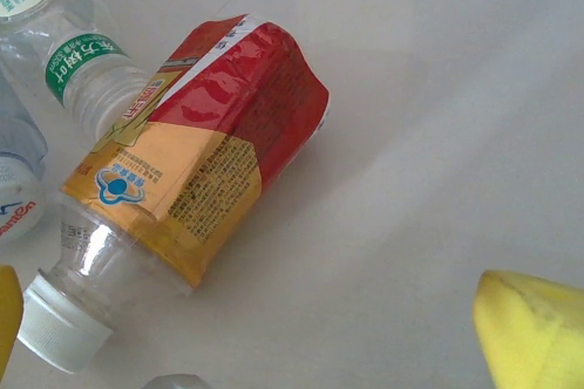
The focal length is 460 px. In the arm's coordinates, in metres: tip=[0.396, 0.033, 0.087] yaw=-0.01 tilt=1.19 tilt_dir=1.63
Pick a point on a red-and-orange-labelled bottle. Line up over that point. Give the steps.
Red-and-orange-labelled bottle: at (185, 185)
Going straight down, the gripper lands at: (283, 378)
Offset right in the picture ≈ -0.023 m
Offset up in the picture ≈ 0.044 m
Picture right, in the arm's axes = (cos(yaw), sin(yaw)) = (cos(-0.01), sin(-0.01)) = (1.000, -0.010)
Picture up, in the arm's axes = (-sin(yaw), cos(yaw)) = (0.010, 1.000)
Move = offset right × picture right + offset up × picture up = -0.023 × (1.000, -0.010) + 0.044 × (0.010, 1.000) = (-0.023, 0.044) m
New position = tip + move = (0.396, 0.033) + (-0.023, 0.044) = (0.373, 0.077) m
Length of the move = √((-0.023)² + 0.044²) = 0.050 m
Lined up to begin with (within 0.02 m)? 0.050 ≥ 0.02, so no
